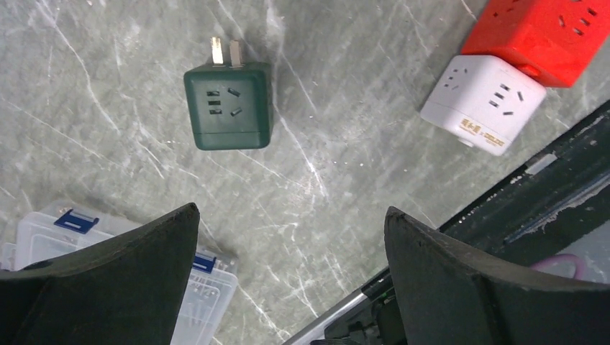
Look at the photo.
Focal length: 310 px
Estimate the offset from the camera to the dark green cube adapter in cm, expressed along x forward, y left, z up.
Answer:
(21.2, 5.2, 5.8)
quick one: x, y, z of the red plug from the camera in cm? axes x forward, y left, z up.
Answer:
(19.4, -15.2, 8.8)
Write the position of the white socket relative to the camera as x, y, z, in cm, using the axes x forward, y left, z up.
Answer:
(21.7, -12.8, 5.3)
